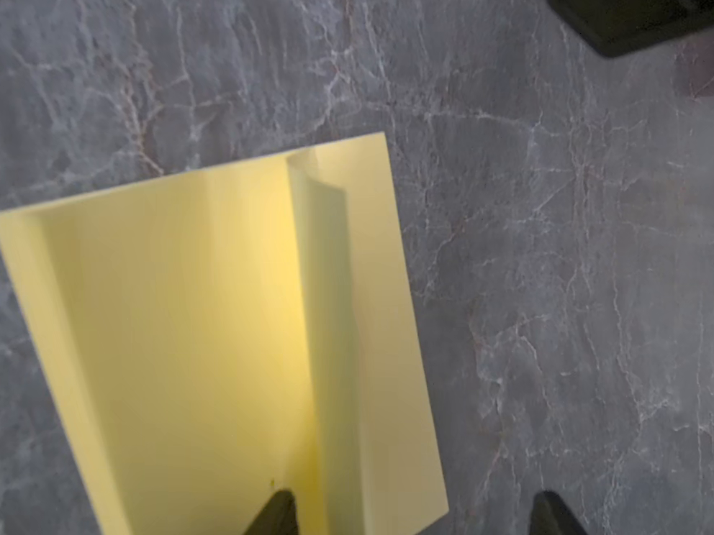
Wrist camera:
the point at (478, 487) vs the point at (294, 291) closest: point at (294, 291)
the point at (503, 78) vs the point at (690, 513) closest: point at (503, 78)
the point at (78, 199) vs the point at (471, 87) closest: point at (78, 199)
est. distance the point at (294, 291) to the point at (512, 125) (centimetres): 8.5
the point at (512, 125) camera distance (centimetres): 14.7
